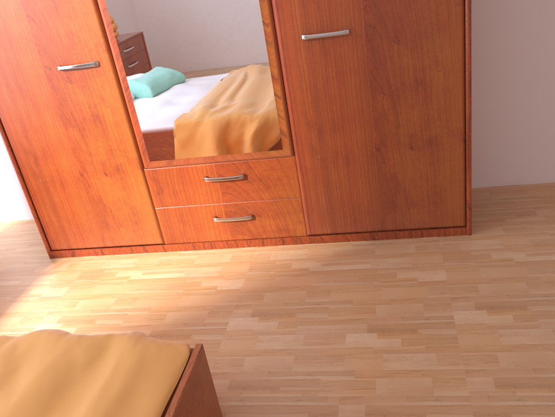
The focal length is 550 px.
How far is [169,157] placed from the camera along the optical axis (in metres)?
2.40

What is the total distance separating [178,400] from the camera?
1336mm

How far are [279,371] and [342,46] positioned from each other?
47.1 inches

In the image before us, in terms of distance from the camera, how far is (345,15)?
202 cm

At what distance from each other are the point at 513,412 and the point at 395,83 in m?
1.22

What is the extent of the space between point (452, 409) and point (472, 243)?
0.91 meters

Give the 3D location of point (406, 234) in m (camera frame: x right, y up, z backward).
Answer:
(0.56, -0.11, -2.39)

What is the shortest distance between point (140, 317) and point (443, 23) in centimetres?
160

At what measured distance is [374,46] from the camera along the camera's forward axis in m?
2.06

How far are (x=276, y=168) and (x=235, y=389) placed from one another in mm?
965

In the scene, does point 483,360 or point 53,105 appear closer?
point 483,360

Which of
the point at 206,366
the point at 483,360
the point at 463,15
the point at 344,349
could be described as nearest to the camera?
the point at 206,366

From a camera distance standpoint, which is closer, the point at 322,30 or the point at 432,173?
the point at 322,30

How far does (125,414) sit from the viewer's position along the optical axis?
4.24 feet

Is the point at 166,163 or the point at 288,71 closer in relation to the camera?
the point at 288,71

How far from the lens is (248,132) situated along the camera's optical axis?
2.29 m

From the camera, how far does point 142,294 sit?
2.34 meters

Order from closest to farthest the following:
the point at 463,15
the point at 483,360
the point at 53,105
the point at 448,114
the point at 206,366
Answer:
1. the point at 206,366
2. the point at 483,360
3. the point at 463,15
4. the point at 448,114
5. the point at 53,105

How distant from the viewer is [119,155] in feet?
8.01

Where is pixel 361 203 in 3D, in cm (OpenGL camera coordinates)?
(36, 2, -236)

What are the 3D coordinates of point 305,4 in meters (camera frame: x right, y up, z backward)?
(0.10, 0.75, -2.03)

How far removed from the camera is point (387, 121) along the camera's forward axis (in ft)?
7.15

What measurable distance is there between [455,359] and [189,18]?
1.55 m
